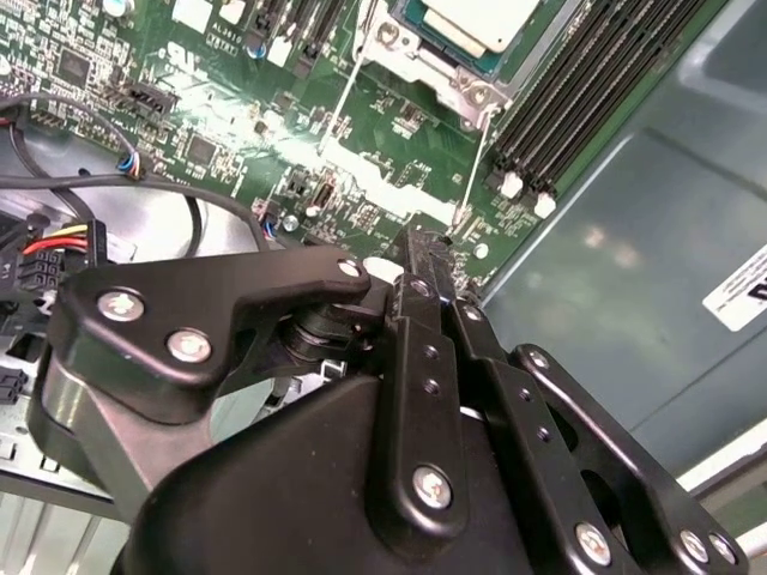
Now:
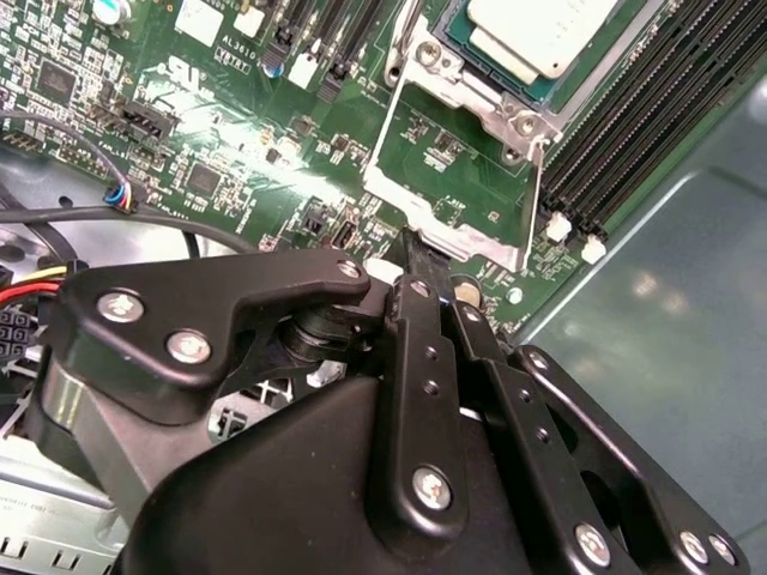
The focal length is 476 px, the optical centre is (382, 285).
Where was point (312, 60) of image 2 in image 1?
[288, 42]
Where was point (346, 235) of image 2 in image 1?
[326, 196]
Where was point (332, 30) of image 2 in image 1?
[305, 15]
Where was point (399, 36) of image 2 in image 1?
[363, 19]
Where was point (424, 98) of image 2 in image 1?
[386, 74]
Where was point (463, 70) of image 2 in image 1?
[420, 47]
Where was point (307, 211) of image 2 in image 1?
[292, 176]
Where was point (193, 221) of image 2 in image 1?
[194, 186]
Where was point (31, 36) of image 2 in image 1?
[52, 28]
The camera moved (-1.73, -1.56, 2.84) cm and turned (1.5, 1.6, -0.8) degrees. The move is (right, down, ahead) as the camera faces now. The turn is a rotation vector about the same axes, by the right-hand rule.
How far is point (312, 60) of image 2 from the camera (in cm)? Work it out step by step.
Match in image 1: (288, 42)
Lens distortion: small
With the camera's turn undone = (288, 42) rotated by (-1.5, -1.6, 0.8) degrees = (279, 55)
Shift in x = 279 - 312 = -33 px
Pixels from centre = 279 - 382 = -103 px
Depth = (focal length * move right - pixels from centre * move ahead) / shift = (476 * (-1.73) - (-103) * 2.84) / (-33) = (-823.48 - (-292.52)) / (-33) = -530.96 / (-33) = 16.1 cm
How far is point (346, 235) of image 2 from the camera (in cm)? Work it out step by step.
Match in image 1: (326, 196)
Lens distortion: small
With the camera's turn undone = (326, 196) rotated by (-1.5, -1.6, 0.8) degrees = (314, 208)
Shift in x = 314 - 346 = -32 px
Pixels from centre = 314 - 382 = -68 px
Depth = (focal length * move right - pixels from centre * move ahead) / shift = (476 * (-1.73) - (-68) * 2.84) / (-32) = (-823.48 - (-193.12)) / (-32) = -630.36 / (-32) = 19.7 cm
